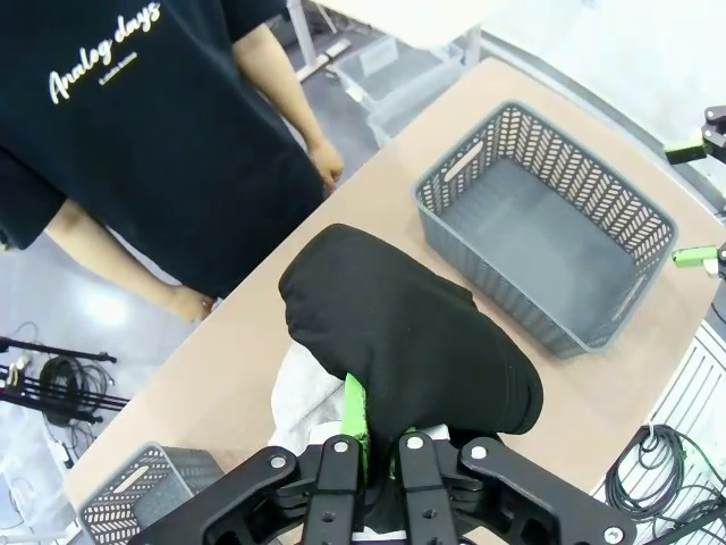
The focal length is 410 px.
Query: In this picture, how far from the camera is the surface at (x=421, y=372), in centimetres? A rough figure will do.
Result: 13
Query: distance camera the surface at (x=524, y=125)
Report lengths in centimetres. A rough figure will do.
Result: 53
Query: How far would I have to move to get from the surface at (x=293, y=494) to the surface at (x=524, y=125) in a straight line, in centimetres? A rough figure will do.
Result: 57
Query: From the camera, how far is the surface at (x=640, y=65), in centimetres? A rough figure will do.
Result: 124
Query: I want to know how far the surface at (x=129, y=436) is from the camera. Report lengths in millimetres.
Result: 580
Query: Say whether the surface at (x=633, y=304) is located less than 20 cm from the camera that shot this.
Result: no
